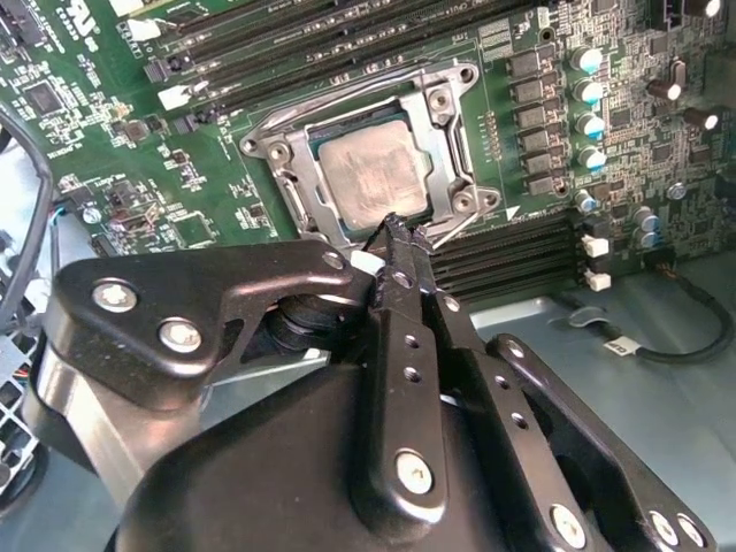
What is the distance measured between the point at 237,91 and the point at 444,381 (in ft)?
0.470

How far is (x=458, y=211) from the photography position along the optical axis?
20.7cm

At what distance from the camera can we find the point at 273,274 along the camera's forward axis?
0.094m

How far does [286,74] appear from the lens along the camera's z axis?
17.9 centimetres

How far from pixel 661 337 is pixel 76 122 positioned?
0.881ft

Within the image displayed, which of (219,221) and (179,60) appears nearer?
(179,60)

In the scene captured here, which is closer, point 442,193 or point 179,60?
point 179,60

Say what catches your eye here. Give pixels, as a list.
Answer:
- thin silver wire lever (462, 224)

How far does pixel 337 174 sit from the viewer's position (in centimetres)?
19.5

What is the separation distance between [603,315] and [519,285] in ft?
0.135

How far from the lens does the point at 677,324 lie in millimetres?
199

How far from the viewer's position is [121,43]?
0.175m

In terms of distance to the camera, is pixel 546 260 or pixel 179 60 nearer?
pixel 179 60

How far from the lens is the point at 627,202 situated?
8.23 inches

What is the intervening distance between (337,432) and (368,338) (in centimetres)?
2.8

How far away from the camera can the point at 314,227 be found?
0.213 m

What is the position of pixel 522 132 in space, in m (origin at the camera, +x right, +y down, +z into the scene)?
(0.066, -0.059, 0.190)

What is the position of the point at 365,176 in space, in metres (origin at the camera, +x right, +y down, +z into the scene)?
(0.000, -0.042, 0.195)
